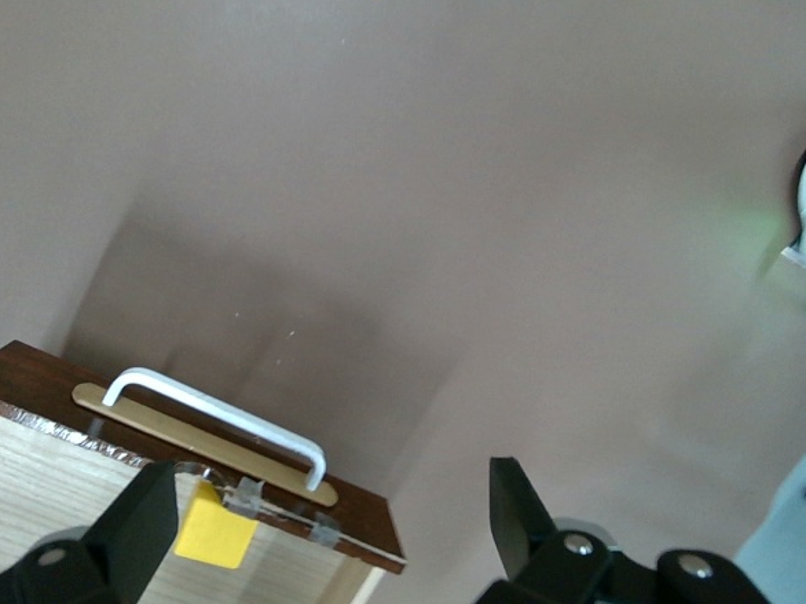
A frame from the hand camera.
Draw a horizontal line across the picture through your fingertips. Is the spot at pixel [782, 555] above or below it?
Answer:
Below.
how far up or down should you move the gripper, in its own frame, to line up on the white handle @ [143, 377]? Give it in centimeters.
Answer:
3.2 centimeters down.
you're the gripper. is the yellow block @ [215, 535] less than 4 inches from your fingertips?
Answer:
No.
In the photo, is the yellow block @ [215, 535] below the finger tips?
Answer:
Yes.
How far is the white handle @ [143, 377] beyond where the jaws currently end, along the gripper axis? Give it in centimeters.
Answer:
Around 19.6 centimeters.
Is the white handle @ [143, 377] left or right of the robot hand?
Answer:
Left.
